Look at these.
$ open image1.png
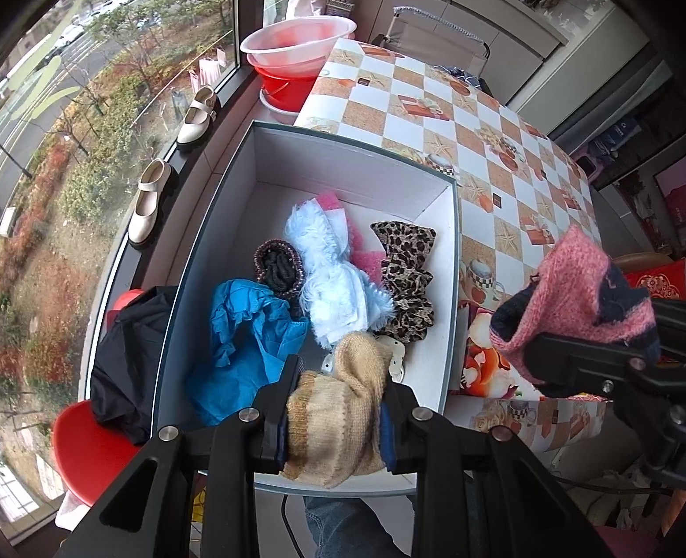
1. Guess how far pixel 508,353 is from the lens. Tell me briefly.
I'd say 83 mm.
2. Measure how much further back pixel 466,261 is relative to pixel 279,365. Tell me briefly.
Pixel 466,261 sits 157 mm further back.
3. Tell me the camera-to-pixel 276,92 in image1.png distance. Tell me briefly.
Approximately 795 mm.
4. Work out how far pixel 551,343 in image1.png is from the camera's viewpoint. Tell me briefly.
About 73 mm from the camera.
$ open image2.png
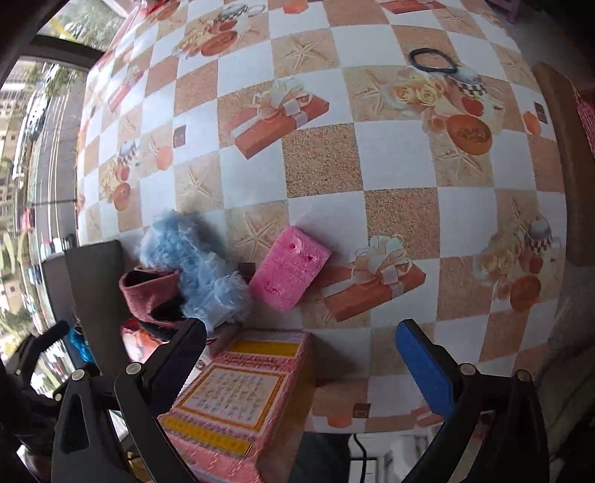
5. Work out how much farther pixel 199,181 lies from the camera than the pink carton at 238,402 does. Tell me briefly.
101 mm behind.
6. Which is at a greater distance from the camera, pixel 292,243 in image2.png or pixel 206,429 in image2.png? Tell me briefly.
Pixel 292,243 in image2.png is further.
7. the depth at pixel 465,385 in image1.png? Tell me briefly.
Maybe 223 mm.
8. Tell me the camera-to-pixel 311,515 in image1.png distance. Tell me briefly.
It's about 361 mm away.
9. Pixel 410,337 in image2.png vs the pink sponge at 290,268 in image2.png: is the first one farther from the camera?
Nope
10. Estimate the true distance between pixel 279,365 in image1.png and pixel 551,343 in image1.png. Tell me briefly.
Just about 164 mm.
